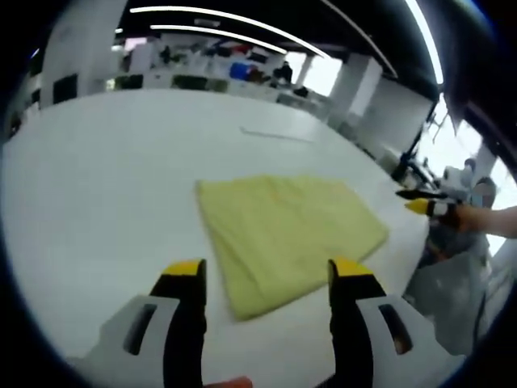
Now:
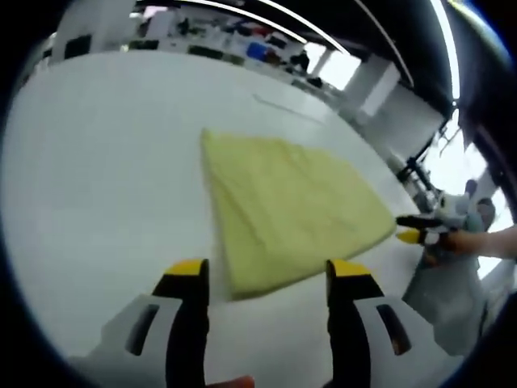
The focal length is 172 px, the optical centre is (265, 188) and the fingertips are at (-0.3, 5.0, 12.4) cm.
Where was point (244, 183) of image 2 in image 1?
[238, 230]
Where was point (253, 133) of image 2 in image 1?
[243, 175]
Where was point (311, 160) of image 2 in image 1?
[302, 190]
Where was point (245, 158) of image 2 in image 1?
[238, 205]
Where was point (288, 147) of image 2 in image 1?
[277, 182]
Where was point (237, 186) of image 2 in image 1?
[233, 234]
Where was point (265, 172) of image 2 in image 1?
[257, 214]
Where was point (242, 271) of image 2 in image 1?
[240, 298]
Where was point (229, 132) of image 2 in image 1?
[220, 179]
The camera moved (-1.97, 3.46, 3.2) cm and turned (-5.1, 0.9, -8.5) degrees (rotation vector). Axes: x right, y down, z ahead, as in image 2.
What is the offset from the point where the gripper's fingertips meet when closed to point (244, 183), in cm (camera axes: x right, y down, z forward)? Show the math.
Match in image 1: (238, 230)
Lens distortion: small
With the camera's turn undone = (238, 230) rotated by (5.1, -0.9, 8.5) degrees = (231, 210)
Shift in y = 210 - 183 = 27 px
Pixels from centre = 210 - 188 = 22 px
Depth = (focal length × move down - pixels from centre × move ahead) / shift = (172 × 3.46 - 22 × 3.2) / 27 = (595.12 - 70.4) / 27 = 524.72 / 27 = 19.4 cm
Right of the camera = (x - centre x) × depth / focal length = (244 - 265) × 19.4 / 172 = -2.4 cm
Down from the camera = (y - centre y) × depth / focal length = (183 - 188) × 19.4 / 172 = -0.6 cm
Offset = (right, down, depth) - fingertips = (-2.4, -0.6, 19.4) - (-0.3, 5.0, 12.4) = (-2.1, -5.6, 7.0) cm
Would the fingertips close on that exact spot? no
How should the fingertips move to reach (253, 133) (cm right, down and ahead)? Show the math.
Match in image 1: (243, 175)
Lens distortion: too large to triangulate
Depth ≈ 29.4 cm
Right of the camera ≈ -2.2 cm
Down from the camera ≈ -9.7 cm
Offset = (right, down, depth) - fingertips = (-2.2, -9.7, 29.4) - (-0.3, 5.0, 12.4) = (-1.9, -14.7, 17.0) cm
Would the fingertips close on that exact spot? no
